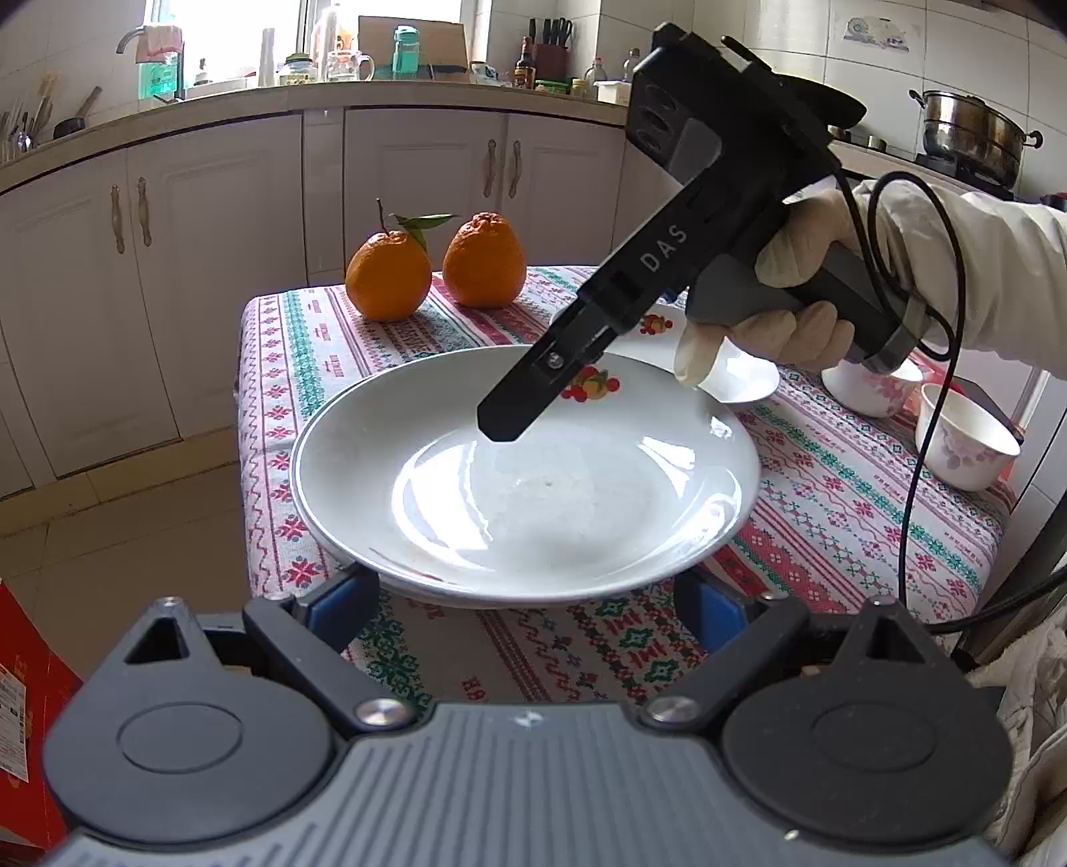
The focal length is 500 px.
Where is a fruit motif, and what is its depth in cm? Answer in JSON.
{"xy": [594, 383], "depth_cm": 24.8}
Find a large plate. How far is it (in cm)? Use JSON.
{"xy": [635, 473], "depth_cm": 20.8}
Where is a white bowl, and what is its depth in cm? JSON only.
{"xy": [879, 395], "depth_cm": 34.4}
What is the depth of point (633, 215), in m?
1.233
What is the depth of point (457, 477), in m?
0.196
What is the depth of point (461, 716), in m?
0.057
